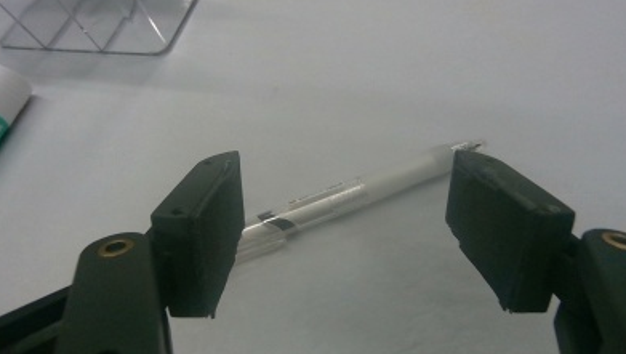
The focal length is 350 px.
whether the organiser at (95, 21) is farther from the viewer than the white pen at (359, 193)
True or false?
True
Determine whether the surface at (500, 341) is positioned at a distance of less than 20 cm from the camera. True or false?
True
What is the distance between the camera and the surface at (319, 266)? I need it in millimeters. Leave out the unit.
134
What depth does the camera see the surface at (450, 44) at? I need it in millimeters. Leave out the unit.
181
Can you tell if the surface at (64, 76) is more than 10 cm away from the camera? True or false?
True
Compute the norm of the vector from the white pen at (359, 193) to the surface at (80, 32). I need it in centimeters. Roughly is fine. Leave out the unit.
21
